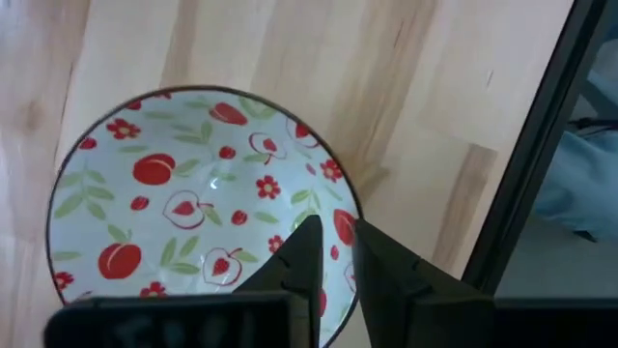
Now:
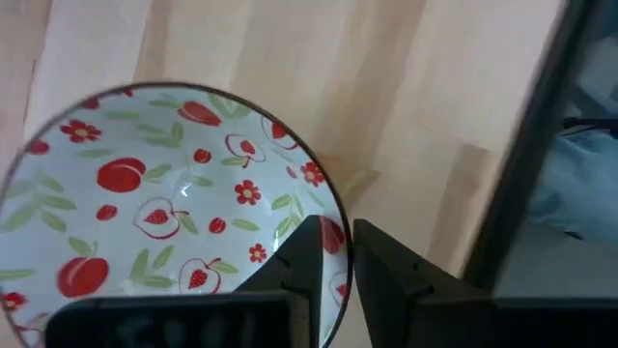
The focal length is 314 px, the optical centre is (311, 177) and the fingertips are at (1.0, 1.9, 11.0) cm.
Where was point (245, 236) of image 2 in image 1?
[265, 227]
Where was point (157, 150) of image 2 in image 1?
[187, 147]
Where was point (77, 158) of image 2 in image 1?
[118, 153]
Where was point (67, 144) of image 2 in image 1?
[111, 141]
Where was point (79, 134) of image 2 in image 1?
[122, 132]
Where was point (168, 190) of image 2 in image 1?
[195, 184]
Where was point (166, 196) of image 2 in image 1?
[193, 189]
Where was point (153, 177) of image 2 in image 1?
[182, 171]
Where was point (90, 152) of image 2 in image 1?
[129, 148]
